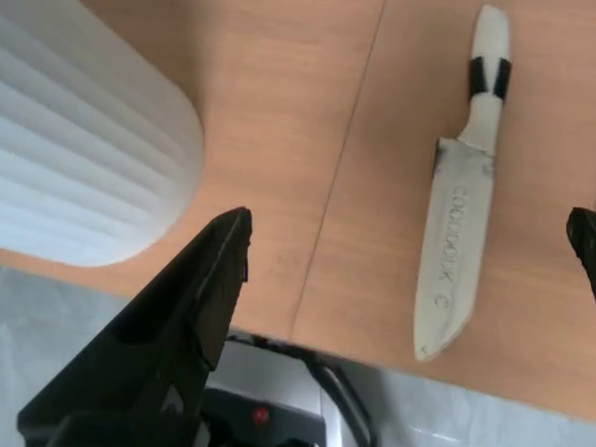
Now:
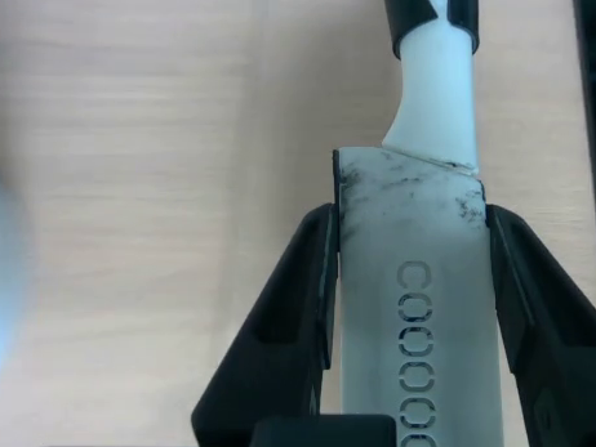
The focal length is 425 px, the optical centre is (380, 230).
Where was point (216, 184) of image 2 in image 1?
[334, 126]
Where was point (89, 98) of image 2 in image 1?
[256, 51]
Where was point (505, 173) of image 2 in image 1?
[540, 153]
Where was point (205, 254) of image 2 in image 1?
[321, 171]
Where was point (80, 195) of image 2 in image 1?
[243, 117]
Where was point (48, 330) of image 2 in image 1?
[215, 200]
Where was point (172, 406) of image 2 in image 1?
[287, 262]
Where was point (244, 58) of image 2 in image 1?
[366, 39]
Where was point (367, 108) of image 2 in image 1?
[449, 90]
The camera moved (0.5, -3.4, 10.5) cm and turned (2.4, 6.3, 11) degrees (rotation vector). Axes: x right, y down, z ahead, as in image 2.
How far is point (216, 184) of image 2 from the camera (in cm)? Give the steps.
Match in image 1: (334, 126)
Lens distortion: small
With the camera's turn undone = (334, 126) rotated by (-2.4, -6.3, -11) degrees = (269, 158)
Parallax in x = 269 - 216 = 53 px
Pixels from centre = 269 - 380 = -111 px
Depth = (focal length * move right - pixels from centre * move ahead) / parallax = (425 * 0.5 - (-111) * 10.5) / 53 = (212.5 - (-1165.5)) / 53 = 1378 / 53 = 26.0 cm
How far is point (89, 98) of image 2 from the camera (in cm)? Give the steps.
Match in image 1: (256, 51)
Lens distortion: small
With the camera's turn undone = (256, 51) rotated by (-2.4, -6.3, -11) degrees = (174, 96)
Parallax in x = 174 - 89 = 85 px
Pixels from centre = 174 - 380 = -206 px
Depth = (focal length * move right - pixels from centre * move ahead) / parallax = (425 * 0.5 - (-206) * 10.5) / 85 = (212.5 - (-2163)) / 85 = 2375.5 / 85 = 27.9 cm
